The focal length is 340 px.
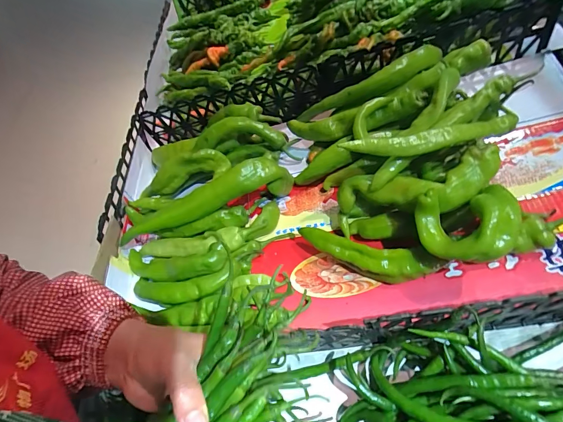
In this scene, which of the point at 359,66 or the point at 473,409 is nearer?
the point at 473,409

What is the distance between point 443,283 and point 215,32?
2.573 ft

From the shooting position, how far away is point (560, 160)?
0.491 meters

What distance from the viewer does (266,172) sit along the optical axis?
0.539 metres

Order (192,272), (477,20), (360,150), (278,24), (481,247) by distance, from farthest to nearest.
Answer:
(278,24) → (477,20) → (192,272) → (360,150) → (481,247)

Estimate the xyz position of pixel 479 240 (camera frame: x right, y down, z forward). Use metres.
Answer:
(0.210, 0.032, 0.363)

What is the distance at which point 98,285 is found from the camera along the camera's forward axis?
338 millimetres

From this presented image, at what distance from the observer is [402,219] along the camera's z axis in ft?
1.548

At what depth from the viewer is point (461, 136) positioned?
1.429 feet

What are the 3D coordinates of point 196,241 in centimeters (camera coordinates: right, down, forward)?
(-13.5, 4.9, 54.7)

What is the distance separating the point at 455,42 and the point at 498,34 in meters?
0.067

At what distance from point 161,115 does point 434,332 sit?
624 mm

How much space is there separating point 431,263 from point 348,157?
212 mm

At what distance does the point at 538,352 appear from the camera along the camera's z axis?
0.363 m

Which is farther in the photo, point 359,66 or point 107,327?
point 359,66

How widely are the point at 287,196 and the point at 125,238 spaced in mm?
283

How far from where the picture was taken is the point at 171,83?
842 mm

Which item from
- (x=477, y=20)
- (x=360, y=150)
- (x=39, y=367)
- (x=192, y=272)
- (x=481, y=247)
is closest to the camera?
(x=39, y=367)

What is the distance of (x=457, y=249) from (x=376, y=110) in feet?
0.863

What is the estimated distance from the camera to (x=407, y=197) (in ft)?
1.466

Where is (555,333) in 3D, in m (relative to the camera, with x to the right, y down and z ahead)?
(0.301, 0.135, 0.379)

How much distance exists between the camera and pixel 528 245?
421 mm

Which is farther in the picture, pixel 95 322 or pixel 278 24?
pixel 278 24
